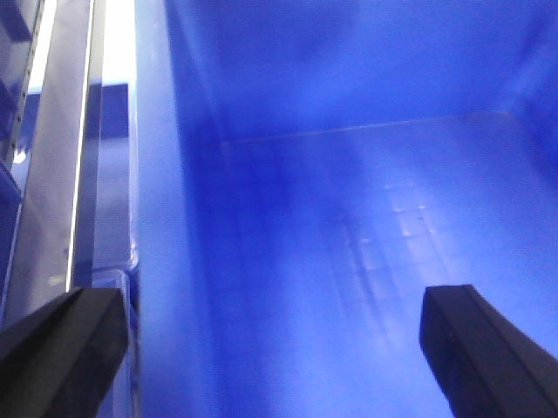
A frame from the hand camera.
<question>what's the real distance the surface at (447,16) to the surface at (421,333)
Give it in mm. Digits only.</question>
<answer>254</answer>
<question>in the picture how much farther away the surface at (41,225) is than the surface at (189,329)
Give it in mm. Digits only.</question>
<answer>164</answer>
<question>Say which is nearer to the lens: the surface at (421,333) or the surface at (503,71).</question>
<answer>surface at (421,333)</answer>
